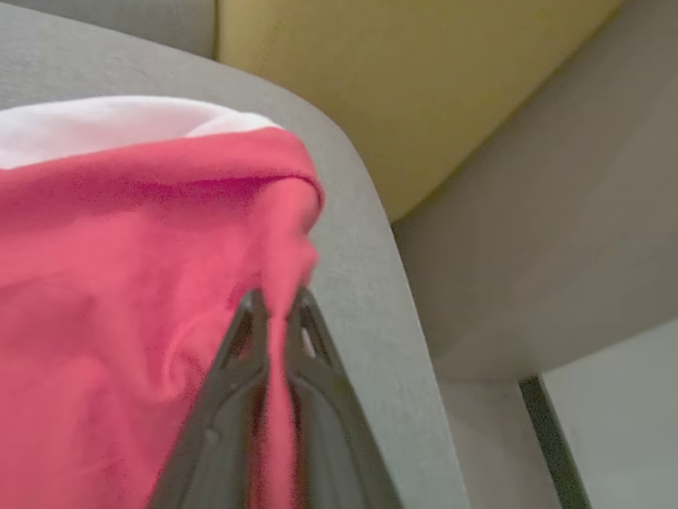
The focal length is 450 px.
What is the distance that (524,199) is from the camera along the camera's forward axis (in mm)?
512

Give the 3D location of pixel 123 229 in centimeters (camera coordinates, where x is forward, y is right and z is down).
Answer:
(15.0, -7.7, -0.9)

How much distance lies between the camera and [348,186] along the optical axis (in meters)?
0.316

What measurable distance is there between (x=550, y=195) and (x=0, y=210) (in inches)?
18.93

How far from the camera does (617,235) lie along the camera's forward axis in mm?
432

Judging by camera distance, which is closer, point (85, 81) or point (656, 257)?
point (85, 81)

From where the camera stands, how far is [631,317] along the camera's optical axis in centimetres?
57.6

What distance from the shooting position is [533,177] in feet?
1.655

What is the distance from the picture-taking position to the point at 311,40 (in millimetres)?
386

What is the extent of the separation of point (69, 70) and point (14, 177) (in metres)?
0.130

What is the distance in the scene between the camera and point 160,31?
1.292 feet

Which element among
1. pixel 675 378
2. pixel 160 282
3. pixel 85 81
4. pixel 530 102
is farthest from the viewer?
pixel 675 378

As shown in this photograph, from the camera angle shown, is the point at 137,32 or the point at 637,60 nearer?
the point at 137,32

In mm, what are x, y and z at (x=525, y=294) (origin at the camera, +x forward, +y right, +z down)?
(503, 195, 43)

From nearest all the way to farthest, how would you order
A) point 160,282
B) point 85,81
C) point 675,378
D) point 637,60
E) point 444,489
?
point 160,282 → point 444,489 → point 85,81 → point 637,60 → point 675,378

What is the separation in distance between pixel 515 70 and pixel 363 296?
324 mm

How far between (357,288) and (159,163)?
0.443 ft

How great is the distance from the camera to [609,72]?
17.49 inches

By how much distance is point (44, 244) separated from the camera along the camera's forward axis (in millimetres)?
140

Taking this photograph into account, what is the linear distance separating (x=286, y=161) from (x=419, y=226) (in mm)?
499

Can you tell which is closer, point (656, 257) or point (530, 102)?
point (656, 257)

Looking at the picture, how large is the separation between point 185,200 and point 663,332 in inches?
26.93

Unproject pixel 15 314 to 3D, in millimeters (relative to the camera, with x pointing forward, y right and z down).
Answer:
(128, -103, 19)
